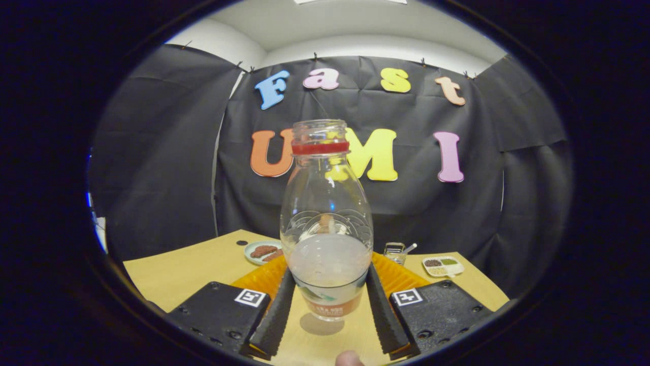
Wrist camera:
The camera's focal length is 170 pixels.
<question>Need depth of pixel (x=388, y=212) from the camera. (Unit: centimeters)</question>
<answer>69.7 centimeters</answer>
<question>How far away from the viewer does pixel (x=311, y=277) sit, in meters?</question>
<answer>0.091 meters</answer>
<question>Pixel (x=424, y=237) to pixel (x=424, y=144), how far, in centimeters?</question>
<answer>51.0 centimeters</answer>
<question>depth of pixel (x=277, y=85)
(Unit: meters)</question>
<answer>0.951 meters</answer>
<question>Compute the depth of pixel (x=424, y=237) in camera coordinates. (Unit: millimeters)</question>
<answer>658 millimeters</answer>
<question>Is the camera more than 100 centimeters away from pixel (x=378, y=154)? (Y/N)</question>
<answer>N</answer>
